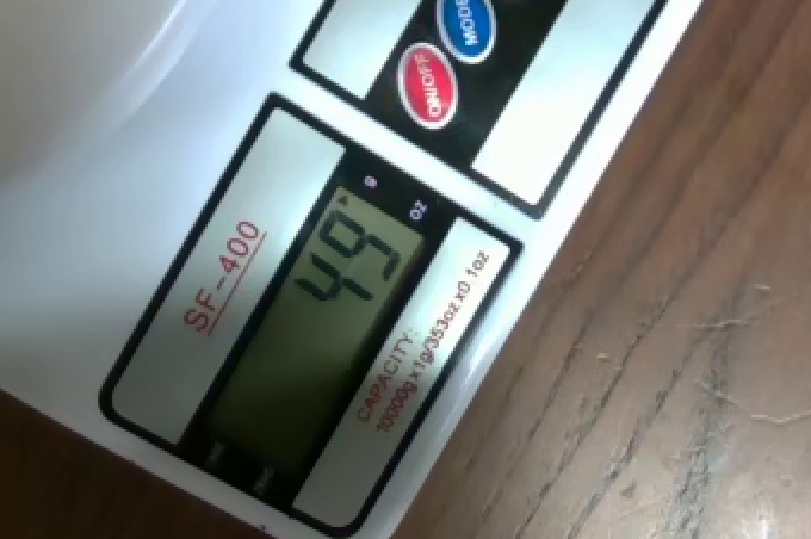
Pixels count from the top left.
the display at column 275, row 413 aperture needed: 0.020 m
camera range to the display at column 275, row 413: 0.149 m
